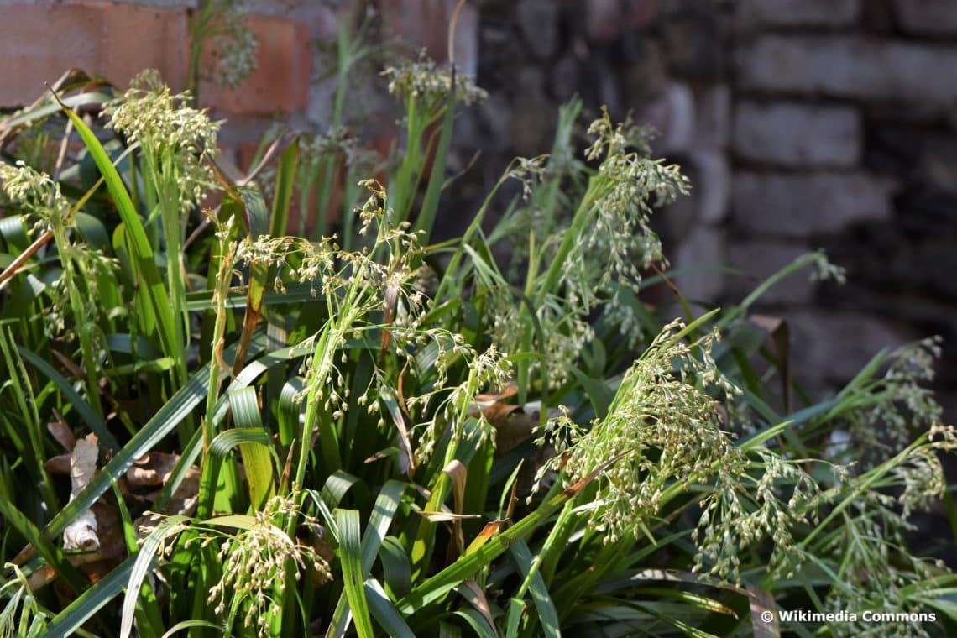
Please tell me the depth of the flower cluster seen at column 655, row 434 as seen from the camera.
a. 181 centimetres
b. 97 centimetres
b
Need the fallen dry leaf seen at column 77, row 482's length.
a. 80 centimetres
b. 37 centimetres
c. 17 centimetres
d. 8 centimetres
d
